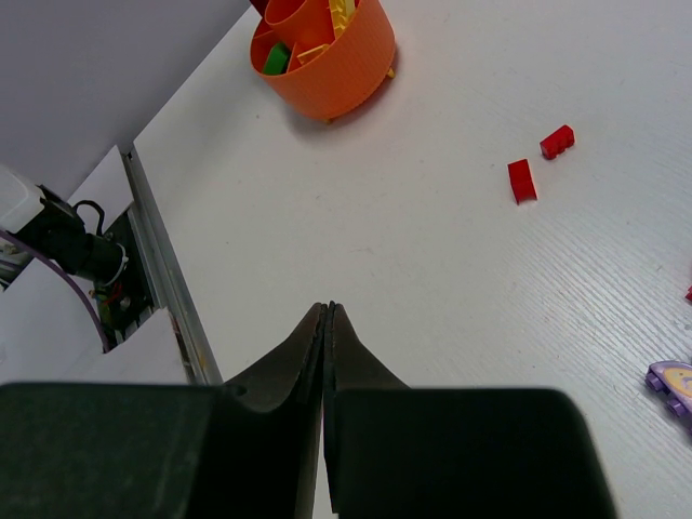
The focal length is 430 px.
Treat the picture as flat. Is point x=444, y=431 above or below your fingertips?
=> below
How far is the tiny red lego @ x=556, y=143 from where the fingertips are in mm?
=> 281 millimeters
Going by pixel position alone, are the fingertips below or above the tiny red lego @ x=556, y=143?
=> below
